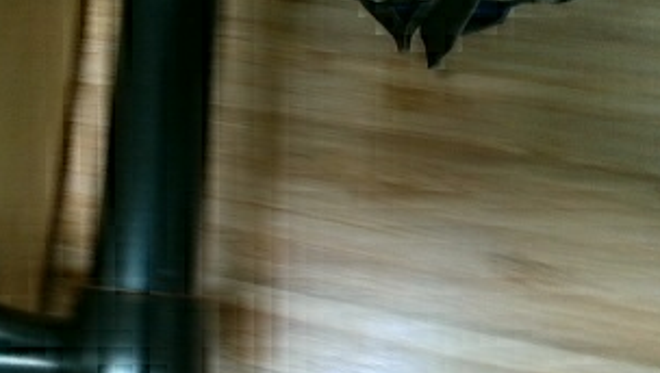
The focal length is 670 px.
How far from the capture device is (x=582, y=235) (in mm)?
193

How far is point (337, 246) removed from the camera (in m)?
0.196

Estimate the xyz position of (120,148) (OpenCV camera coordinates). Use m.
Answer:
(-0.041, -0.007, 0.129)

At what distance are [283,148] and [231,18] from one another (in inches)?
1.83

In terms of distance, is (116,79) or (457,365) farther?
(457,365)

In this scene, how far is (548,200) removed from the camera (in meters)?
0.195

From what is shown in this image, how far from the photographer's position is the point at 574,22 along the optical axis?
203 mm

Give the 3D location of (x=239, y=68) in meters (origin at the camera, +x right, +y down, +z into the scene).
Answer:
(-0.028, -0.037, 0.208)

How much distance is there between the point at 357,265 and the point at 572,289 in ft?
0.194

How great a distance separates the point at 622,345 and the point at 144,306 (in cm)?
13.1

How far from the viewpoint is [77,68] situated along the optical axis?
20.7 cm

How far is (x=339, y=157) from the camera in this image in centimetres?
20.1

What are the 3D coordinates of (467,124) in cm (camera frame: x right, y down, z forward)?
(4.1, -1.8, 20.0)

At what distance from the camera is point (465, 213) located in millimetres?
196

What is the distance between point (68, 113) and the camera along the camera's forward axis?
20.3cm

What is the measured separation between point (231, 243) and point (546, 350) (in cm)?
9.3

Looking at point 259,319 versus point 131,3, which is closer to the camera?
point 131,3

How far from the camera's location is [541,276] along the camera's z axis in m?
0.191

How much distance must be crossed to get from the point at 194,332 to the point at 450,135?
0.345ft

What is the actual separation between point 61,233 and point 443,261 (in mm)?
113

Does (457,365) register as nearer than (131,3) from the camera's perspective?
No
